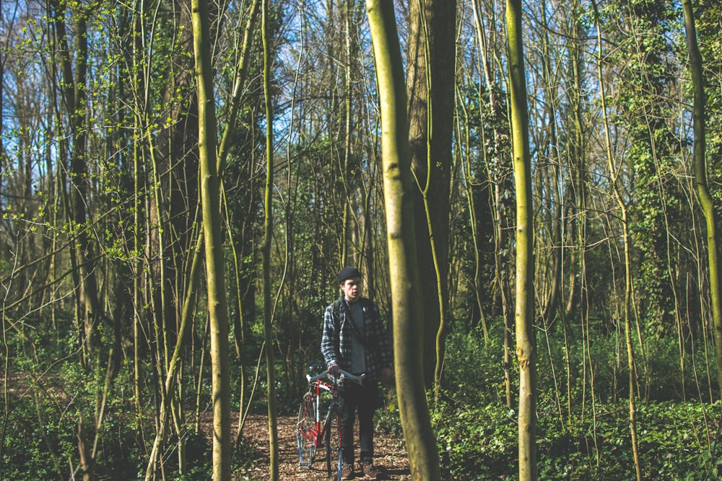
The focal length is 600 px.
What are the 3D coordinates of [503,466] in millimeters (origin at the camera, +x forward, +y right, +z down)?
(5387, 1284, 2041)

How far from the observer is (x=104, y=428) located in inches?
228

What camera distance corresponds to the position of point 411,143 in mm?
7344

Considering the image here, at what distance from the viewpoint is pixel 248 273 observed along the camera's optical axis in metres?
6.58

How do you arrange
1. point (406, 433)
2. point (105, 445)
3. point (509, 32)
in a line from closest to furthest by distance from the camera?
point (406, 433), point (509, 32), point (105, 445)

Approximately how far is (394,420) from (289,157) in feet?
11.4

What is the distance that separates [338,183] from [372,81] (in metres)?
2.06

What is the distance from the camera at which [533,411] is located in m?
2.48

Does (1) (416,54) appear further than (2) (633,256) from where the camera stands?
No

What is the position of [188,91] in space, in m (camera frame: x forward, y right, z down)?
(5.45, -1.57, -1.36)

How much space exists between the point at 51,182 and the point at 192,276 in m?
14.6

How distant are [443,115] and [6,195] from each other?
15.9ft

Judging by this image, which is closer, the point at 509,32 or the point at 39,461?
the point at 509,32

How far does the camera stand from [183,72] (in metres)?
6.34

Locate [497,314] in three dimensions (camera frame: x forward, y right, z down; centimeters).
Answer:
(1573, 358, 195)

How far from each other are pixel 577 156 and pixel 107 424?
20.7 ft

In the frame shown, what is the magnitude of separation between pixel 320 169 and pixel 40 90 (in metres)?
14.4

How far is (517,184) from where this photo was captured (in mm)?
2463

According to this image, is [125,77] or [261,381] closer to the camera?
[125,77]

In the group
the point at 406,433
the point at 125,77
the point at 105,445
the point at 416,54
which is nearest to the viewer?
the point at 406,433

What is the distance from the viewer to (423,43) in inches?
279

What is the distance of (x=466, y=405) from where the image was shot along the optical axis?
22.0ft

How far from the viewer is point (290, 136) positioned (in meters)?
4.95
